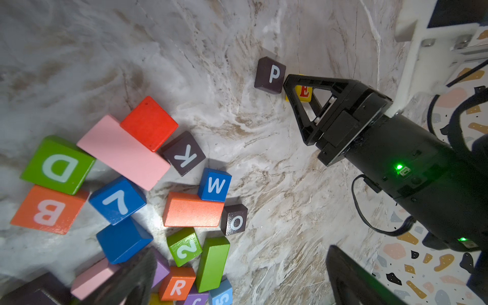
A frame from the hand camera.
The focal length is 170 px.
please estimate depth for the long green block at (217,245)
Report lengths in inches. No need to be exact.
approximately 8 in
